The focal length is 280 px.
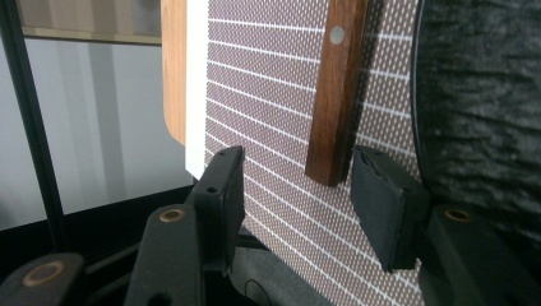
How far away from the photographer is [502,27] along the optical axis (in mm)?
61

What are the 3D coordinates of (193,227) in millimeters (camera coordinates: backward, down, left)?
(-63, 17, 18)

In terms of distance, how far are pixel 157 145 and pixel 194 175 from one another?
109.3cm

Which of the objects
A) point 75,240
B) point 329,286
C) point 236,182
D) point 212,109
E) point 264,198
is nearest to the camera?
point 236,182

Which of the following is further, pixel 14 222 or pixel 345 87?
pixel 14 222

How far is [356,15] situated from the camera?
0.314ft

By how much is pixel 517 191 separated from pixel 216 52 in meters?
0.165

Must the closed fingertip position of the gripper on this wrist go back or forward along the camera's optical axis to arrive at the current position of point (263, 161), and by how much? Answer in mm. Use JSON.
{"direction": "forward", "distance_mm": 51}

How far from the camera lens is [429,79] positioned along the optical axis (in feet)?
0.233

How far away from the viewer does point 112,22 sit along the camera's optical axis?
1026mm

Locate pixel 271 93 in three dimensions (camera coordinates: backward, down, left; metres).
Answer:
(-0.149, -0.032, 0.000)

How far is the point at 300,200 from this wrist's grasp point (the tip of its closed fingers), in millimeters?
39

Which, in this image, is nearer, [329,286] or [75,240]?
[329,286]

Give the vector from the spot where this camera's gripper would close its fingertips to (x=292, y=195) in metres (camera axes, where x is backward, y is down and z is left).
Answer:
(-0.038, 0.016, -0.002)

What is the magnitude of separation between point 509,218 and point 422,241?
0.022 meters

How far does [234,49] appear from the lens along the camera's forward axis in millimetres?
165

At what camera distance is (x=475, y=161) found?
6.9 centimetres

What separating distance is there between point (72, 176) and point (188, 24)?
114.6 centimetres

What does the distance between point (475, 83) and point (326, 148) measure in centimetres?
6.0

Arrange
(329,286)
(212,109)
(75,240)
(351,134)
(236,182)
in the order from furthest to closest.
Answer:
(75,240)
(212,109)
(329,286)
(351,134)
(236,182)

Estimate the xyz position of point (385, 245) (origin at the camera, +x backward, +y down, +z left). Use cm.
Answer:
(-7.6, 2.6, -3.2)

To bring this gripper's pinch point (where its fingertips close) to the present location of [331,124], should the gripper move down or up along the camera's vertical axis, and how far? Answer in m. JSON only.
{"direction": "up", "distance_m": 0.019}

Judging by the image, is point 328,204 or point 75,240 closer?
point 328,204

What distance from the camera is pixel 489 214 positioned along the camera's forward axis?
6.6cm

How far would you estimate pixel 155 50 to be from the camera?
3.741ft

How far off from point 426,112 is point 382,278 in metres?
0.080

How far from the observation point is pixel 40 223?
2.773 feet
